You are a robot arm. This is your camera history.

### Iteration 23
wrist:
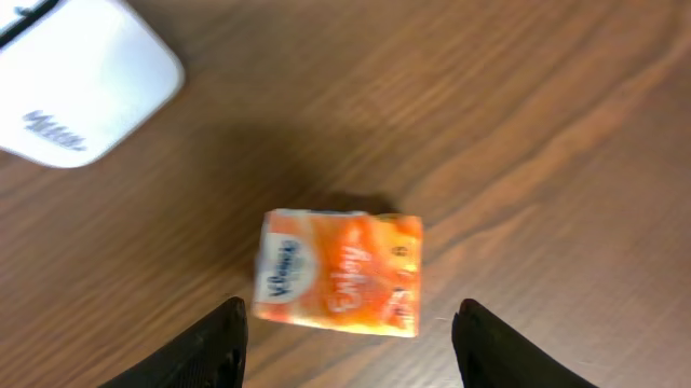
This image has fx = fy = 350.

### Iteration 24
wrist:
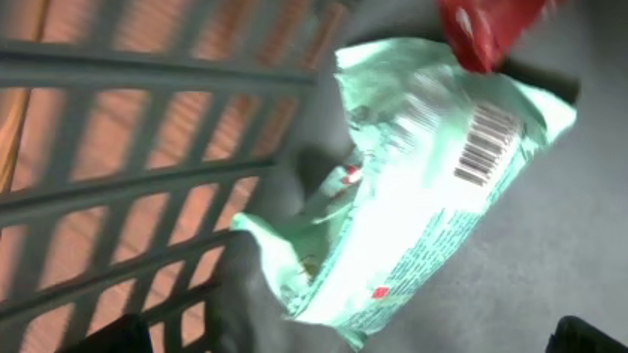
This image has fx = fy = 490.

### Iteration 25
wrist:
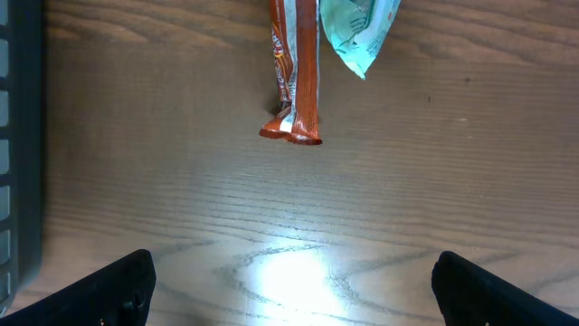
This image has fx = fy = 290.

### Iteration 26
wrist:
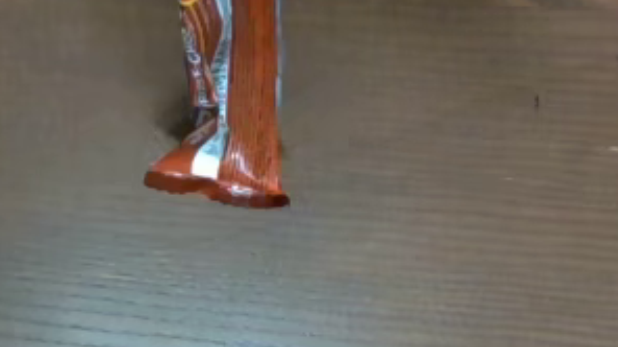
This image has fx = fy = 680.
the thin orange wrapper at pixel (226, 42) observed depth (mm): 231
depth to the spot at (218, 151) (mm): 232
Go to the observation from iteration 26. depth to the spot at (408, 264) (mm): 282
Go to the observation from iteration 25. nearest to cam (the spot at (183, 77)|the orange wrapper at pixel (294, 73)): orange wrapper at pixel (294, 73)
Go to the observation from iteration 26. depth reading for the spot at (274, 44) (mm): 234
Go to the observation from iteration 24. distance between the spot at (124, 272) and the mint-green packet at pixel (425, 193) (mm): 108
